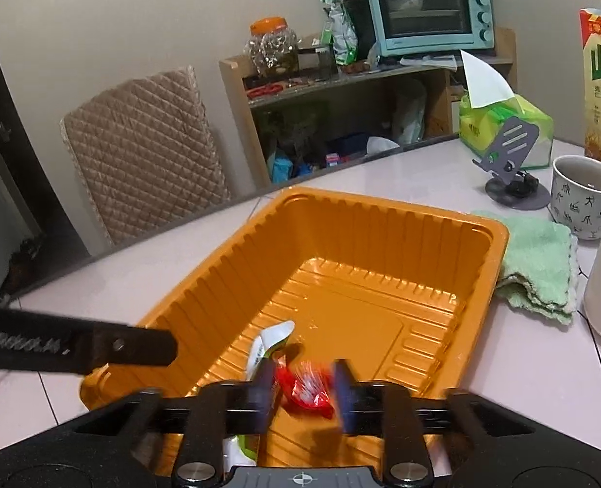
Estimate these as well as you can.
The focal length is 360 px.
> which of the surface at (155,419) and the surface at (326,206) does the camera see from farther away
surface at (326,206)
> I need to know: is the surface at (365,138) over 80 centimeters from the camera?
Yep
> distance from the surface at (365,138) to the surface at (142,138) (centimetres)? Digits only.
69.6
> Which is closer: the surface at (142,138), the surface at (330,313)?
surface at (330,313)
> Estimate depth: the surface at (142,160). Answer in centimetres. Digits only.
98.2
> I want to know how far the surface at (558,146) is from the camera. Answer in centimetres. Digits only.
48.9
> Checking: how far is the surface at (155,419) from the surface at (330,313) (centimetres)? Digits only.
24.0
